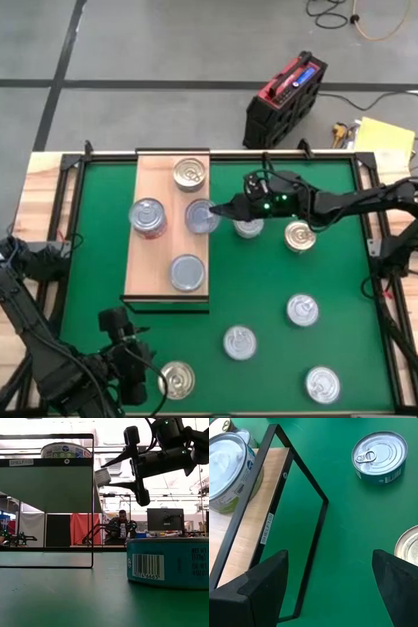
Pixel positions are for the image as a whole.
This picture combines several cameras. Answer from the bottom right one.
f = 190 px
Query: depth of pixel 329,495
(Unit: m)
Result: Approximately 0.342 metres.
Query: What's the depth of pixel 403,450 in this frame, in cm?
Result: The camera is 28.4 centimetres from pixel 403,450.
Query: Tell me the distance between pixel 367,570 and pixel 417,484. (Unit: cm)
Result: Roughly 15.5 centimetres in a straight line.
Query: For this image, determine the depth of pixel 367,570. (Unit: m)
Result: Roughly 0.277 metres from the viewpoint.
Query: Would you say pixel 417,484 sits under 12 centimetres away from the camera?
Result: nope
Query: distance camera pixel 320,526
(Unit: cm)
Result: It's about 32.7 centimetres away.
